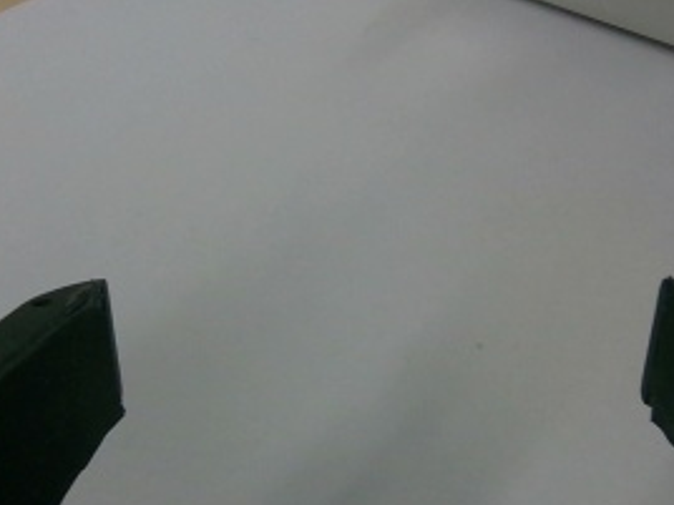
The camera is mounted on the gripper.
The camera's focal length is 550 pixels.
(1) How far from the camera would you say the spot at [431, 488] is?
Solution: I'd say 0.162 metres.
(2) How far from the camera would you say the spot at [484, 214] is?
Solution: I'd say 0.230 metres.
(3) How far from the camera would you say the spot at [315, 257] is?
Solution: I'd say 0.217 metres.
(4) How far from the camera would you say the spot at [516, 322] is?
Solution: I'd say 0.197 metres.
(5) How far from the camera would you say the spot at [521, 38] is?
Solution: I'd say 0.310 metres.
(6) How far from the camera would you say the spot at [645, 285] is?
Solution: I'd say 0.205 metres.
